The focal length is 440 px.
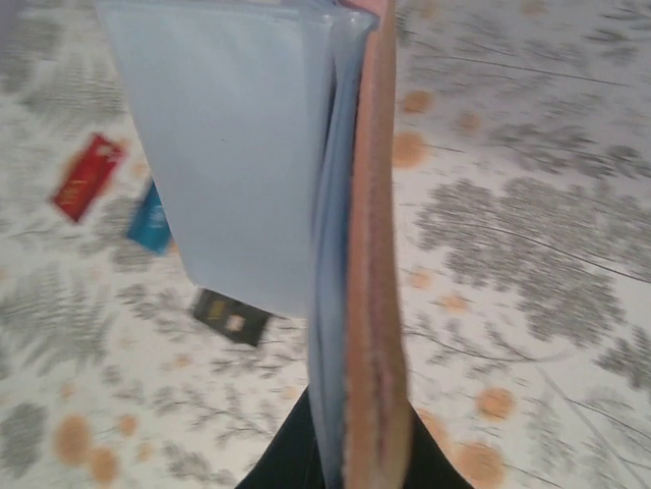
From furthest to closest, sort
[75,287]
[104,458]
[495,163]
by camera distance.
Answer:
[75,287] > [104,458] > [495,163]

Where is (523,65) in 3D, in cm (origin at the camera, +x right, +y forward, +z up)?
(14.3, 30.6, 12.9)

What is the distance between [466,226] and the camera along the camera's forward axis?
0.297 meters

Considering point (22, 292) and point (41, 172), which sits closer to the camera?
point (22, 292)

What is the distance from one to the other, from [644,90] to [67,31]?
1.843ft

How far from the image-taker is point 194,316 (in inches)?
14.12

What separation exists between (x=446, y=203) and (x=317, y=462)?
0.856 ft

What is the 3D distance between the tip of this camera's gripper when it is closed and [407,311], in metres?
0.210

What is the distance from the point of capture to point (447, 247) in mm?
298

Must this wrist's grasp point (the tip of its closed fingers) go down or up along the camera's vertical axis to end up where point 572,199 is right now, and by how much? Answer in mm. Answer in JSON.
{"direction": "up", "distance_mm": 64}

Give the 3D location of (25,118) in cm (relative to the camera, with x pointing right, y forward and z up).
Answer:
(-32.5, 49.1, 13.7)

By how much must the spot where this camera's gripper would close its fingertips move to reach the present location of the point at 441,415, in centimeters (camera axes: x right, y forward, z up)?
(6.8, 18.1, -7.5)

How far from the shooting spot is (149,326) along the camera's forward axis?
373mm

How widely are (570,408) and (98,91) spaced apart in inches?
19.84

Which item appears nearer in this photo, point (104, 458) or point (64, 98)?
point (104, 458)

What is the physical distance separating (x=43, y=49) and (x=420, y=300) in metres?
0.508

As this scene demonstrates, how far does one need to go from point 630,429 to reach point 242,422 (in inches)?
9.93

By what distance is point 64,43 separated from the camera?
1.631 ft

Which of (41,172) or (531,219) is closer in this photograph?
(531,219)

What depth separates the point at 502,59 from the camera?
31.3 centimetres

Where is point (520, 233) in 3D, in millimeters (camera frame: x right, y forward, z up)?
(130, 283, 7)

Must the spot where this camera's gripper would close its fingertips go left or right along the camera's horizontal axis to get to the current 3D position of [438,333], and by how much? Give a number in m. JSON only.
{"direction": "right", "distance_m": 0.069}

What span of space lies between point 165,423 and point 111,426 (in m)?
0.054

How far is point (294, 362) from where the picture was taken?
320 millimetres

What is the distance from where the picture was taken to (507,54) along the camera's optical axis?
313 mm

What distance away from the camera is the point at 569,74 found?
294mm

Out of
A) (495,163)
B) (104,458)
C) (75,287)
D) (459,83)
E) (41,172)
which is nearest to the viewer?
(495,163)
